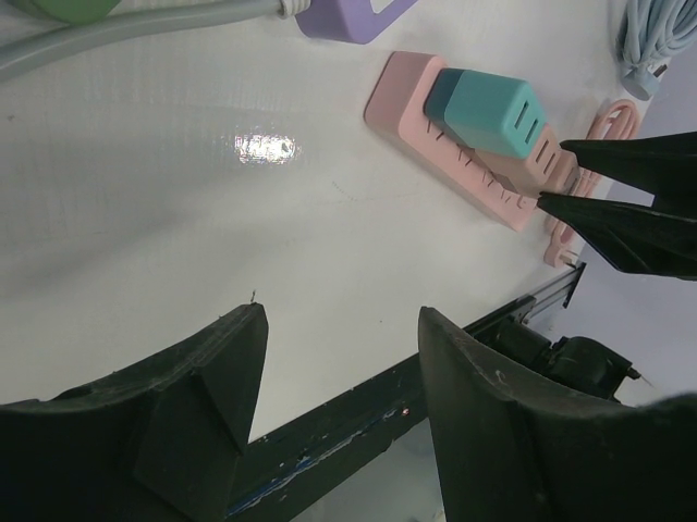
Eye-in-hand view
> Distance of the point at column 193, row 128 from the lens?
About 16.7cm
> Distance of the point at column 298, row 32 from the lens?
About 17.9cm
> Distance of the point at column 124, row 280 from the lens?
About 17.5cm
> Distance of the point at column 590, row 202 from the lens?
About 24.5cm
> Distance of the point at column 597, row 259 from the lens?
About 73.4cm
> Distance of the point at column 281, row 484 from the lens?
About 33.9cm
